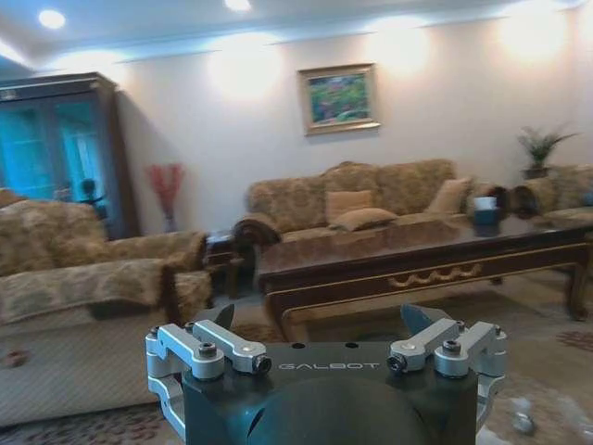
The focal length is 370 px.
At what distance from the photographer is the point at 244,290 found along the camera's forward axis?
327.9 cm

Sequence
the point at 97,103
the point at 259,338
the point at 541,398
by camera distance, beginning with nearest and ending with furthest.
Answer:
the point at 541,398, the point at 259,338, the point at 97,103

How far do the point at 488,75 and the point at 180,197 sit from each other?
3.463 m

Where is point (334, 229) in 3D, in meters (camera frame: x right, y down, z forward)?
(0.326, 0.016, 3.209)

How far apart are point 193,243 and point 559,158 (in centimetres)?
388.3

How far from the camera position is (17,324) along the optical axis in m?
1.350

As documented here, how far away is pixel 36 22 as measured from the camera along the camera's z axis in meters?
3.074

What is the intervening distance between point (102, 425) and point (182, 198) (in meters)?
2.497

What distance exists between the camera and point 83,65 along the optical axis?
3530mm

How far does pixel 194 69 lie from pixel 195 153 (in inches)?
32.73

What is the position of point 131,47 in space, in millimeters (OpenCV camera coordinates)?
(-1637, -1769, 3555)

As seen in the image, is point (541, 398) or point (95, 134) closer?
point (541, 398)

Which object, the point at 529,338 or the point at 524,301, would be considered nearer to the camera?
the point at 529,338

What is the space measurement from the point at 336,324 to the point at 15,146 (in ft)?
10.583

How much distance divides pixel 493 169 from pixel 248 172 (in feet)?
8.603

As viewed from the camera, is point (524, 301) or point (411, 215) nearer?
point (524, 301)

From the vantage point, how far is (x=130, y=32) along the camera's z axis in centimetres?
344.9

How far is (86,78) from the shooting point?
3.128 meters

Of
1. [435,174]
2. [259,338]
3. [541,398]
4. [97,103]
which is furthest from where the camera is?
[435,174]

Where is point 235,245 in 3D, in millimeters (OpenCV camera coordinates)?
(-497, 141, 2932)

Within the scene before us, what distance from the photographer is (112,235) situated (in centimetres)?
325.8

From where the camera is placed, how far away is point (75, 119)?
3.216 m

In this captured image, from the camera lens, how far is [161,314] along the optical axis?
5.084 feet
